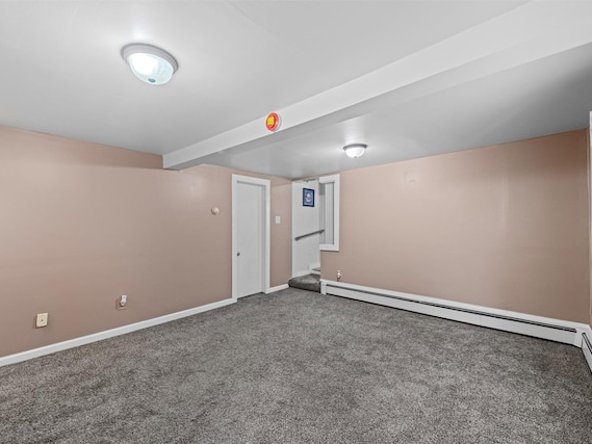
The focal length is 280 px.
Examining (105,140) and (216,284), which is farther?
(216,284)

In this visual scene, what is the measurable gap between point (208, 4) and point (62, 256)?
3.02m

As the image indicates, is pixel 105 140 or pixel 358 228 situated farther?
pixel 358 228

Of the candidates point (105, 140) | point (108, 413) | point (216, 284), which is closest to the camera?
point (108, 413)

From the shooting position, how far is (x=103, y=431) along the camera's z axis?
1.73 metres

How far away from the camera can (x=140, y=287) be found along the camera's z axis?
3.52 m

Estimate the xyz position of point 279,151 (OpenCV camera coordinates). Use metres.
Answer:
(-0.22, -0.91, 3.55)

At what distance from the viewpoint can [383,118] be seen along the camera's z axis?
250 centimetres

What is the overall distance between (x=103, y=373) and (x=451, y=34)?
353 centimetres

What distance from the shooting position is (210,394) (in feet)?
6.95

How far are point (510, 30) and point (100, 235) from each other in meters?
3.92

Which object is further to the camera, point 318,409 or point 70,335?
point 70,335

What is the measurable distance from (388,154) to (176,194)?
3021mm

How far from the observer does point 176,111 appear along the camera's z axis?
2.32 m

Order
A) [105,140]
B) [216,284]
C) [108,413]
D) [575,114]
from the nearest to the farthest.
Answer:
1. [108,413]
2. [575,114]
3. [105,140]
4. [216,284]

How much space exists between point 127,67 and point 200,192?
2.59 m

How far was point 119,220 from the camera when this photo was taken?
3.33 metres

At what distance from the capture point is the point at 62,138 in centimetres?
292

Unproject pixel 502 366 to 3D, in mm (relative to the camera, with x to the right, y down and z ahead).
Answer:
(1864, 1313, 2587)

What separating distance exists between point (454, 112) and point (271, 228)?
3.55 meters

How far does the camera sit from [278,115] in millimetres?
2254

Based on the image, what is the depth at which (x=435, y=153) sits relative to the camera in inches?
152

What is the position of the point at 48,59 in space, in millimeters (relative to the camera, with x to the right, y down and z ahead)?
(-1434, -938, 1557)
